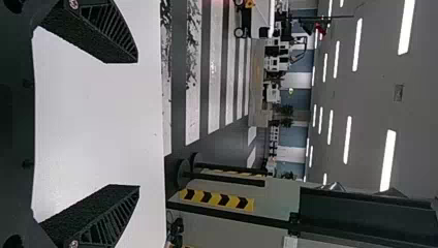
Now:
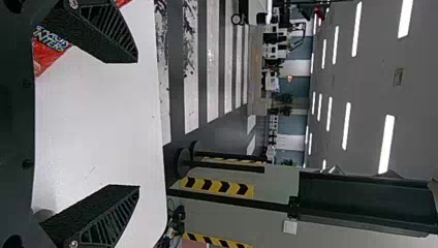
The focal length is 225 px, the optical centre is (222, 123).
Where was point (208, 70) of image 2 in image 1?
[210, 82]
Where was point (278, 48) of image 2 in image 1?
[279, 60]
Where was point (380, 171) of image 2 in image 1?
[382, 187]
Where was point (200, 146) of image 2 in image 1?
[201, 157]
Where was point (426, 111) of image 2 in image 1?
[427, 127]
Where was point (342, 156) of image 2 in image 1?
[343, 170]
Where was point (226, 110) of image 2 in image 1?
[227, 121]
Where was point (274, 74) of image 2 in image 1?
[275, 87]
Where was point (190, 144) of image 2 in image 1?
[190, 155]
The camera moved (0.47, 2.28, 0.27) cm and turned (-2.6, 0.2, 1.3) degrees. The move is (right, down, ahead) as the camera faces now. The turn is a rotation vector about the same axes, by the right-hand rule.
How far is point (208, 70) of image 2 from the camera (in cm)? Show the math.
In image 1: (210, 82)
Lens distortion: small
With the camera's turn undone = (210, 82) rotated by (2.6, -0.2, -1.3) degrees = (208, 72)
Parallax in y = 72 − 70 = 2 px, too small to triangulate
Estimated depth ≈ 312.1 cm
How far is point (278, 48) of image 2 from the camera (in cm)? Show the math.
In image 1: (279, 60)
Lens distortion: small
With the camera's turn undone = (279, 60) rotated by (2.6, -0.2, -1.3) degrees = (277, 48)
Parallax in x = 277 − 278 = -1 px, too small to triangulate
Estimated depth ≈ 911.7 cm
